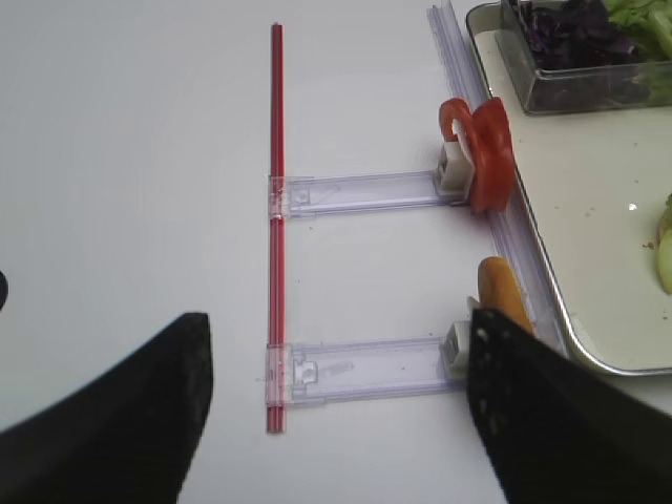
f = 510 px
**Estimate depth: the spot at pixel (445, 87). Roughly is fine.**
471 millimeters.

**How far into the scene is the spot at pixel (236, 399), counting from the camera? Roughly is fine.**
323 millimeters.

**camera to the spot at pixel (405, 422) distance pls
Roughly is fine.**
312 millimeters.

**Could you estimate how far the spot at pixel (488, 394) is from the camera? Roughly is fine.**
96 millimeters.

